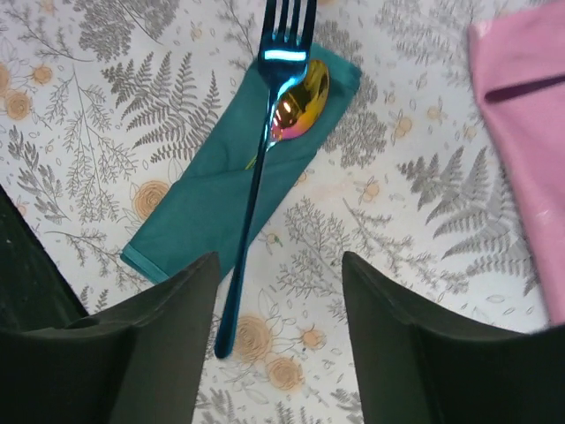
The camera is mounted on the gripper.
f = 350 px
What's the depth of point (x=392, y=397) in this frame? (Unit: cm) Approx. 8.1 cm
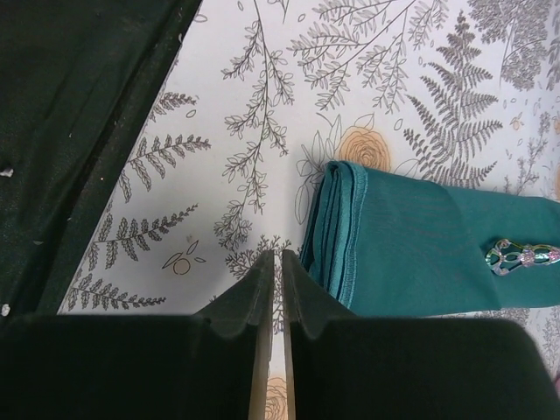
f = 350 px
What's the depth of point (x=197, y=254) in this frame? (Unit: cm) Approx. 15.6 cm
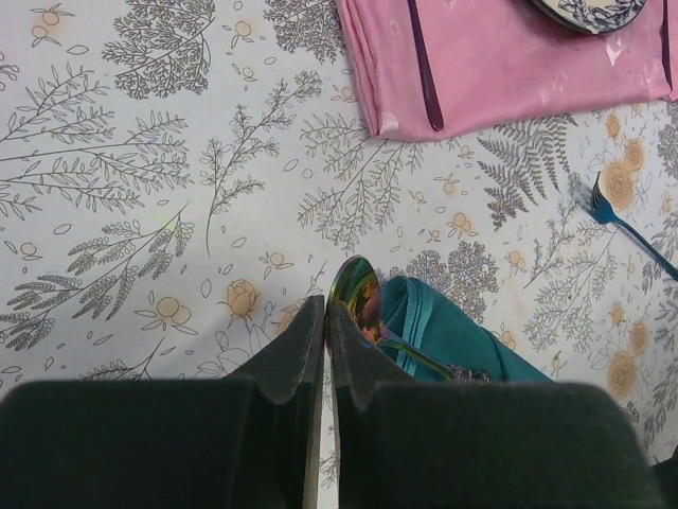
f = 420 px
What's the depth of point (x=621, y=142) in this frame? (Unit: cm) Approx. 38.5 cm
